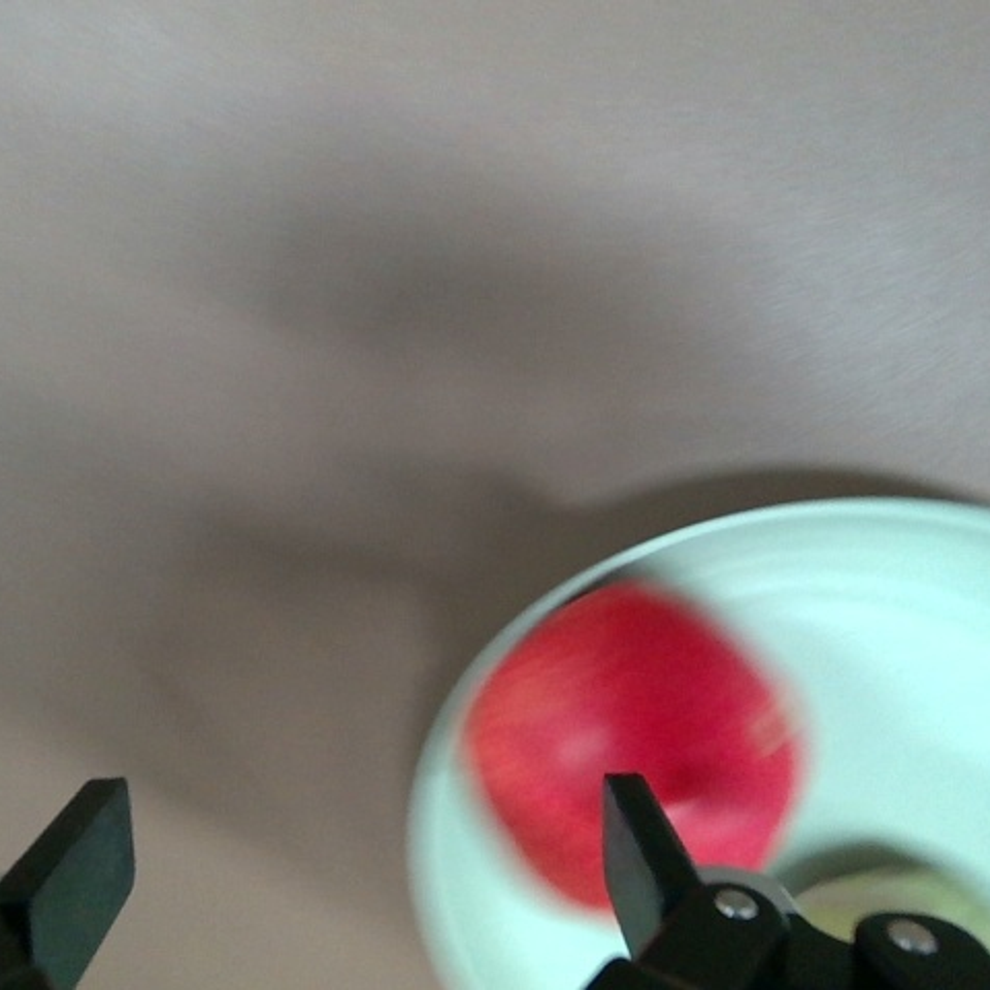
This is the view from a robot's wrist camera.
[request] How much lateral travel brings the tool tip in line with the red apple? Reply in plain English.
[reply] The left-right offset of the red apple with respect to the end effector is 61 mm to the right.
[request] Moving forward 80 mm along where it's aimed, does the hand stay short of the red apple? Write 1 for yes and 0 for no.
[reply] 0
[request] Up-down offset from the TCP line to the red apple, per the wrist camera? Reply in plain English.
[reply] Aligning the fingers with the red apple, as seen in the wrist camera, takes a vertical move of 10 mm up.
